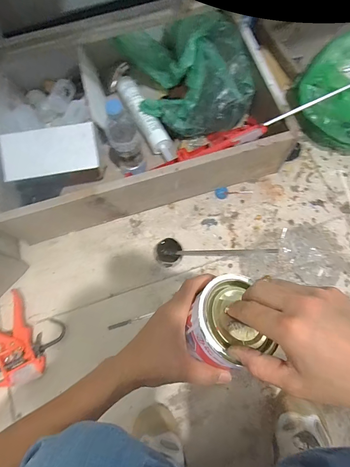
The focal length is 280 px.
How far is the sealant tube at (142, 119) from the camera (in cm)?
71.1
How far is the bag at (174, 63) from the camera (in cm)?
66.4
